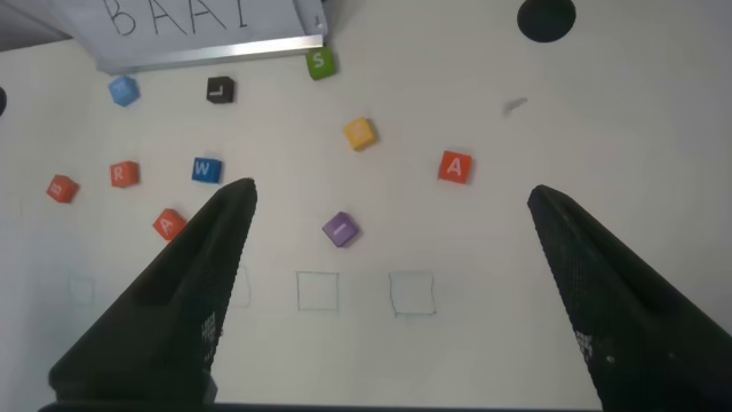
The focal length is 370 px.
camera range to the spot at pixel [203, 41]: 46.7 centimeters
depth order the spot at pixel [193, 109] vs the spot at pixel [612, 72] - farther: The spot at pixel [193, 109]
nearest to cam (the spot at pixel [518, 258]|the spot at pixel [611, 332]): The spot at pixel [611, 332]
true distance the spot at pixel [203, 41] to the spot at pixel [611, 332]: 52.1 centimeters
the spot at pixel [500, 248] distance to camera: 39.6 centimeters
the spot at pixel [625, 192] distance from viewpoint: 37.3 centimeters
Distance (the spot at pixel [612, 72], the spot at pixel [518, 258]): 21.6 centimeters
